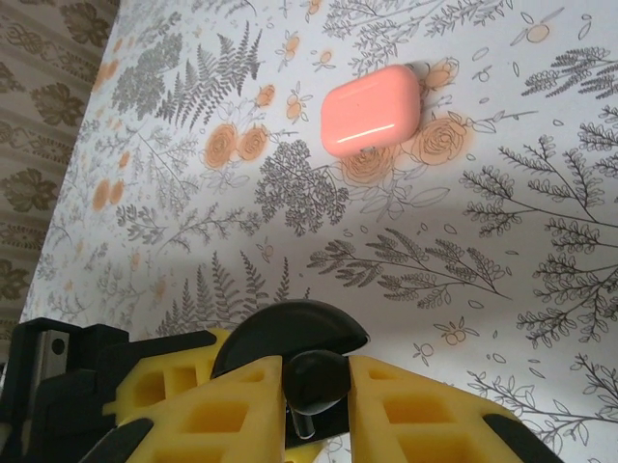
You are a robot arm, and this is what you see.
> Say which is more distant from the camera: the black earbud near (316, 377) or the spot at pixel (474, 260).
The spot at pixel (474, 260).
> Say which is more distant from the camera: the spot at pixel (400, 192) or the spot at pixel (459, 399).
The spot at pixel (400, 192).
> Say which is more distant from the camera: the spot at pixel (438, 326) or the spot at pixel (116, 360).
The spot at pixel (438, 326).
